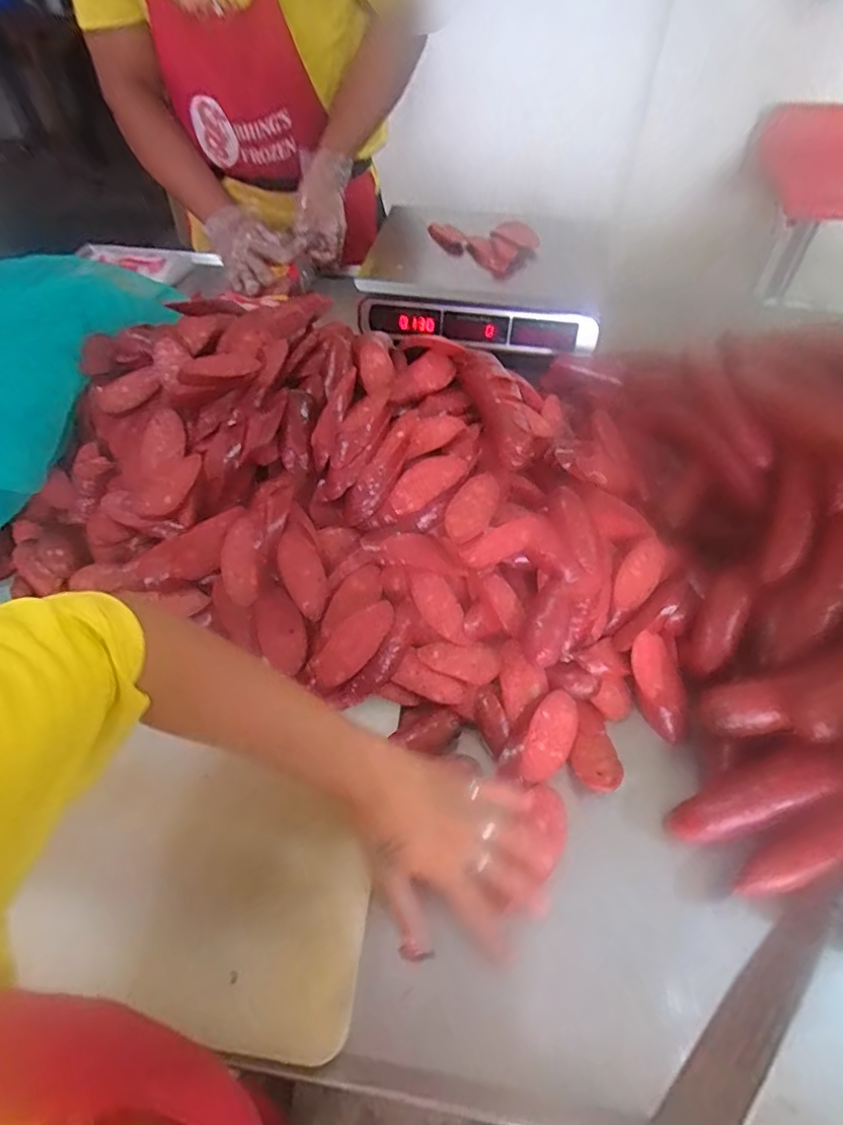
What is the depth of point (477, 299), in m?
0.860
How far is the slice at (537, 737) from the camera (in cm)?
48.8
